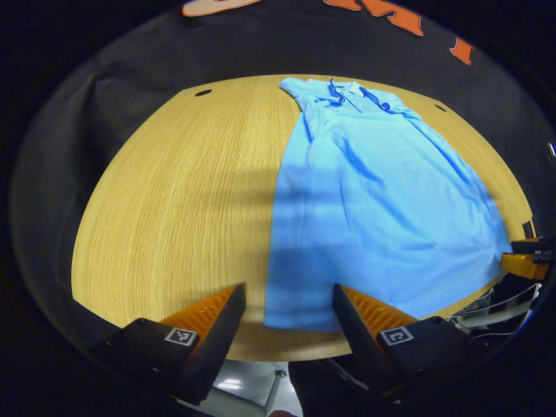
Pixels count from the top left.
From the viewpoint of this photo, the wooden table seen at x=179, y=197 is 20.9 cm away.
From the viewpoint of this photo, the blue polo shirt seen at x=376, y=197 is 18.4 cm away.
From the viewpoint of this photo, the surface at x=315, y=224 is 17.3 cm away.
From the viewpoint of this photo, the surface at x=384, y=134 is 25.2 cm away.
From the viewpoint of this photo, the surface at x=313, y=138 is 24.0 cm away.
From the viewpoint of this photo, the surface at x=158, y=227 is 18.7 cm away.
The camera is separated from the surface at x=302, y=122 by 27.6 cm.
